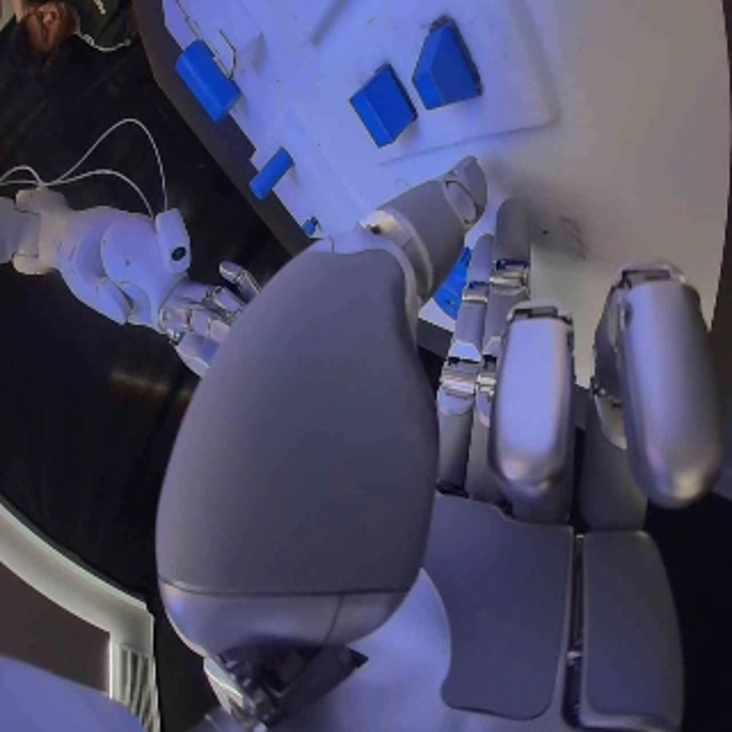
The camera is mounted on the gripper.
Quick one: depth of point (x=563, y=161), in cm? Looks like 9 cm.
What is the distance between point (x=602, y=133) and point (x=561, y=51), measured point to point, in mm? Roughly 27 mm.
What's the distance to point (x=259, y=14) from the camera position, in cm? Estimated at 13 cm.
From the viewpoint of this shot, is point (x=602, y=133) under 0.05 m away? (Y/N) N.
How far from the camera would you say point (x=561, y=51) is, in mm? Maybe 63 mm.
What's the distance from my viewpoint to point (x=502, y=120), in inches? Point (x=502, y=120) sits about 4 in away.
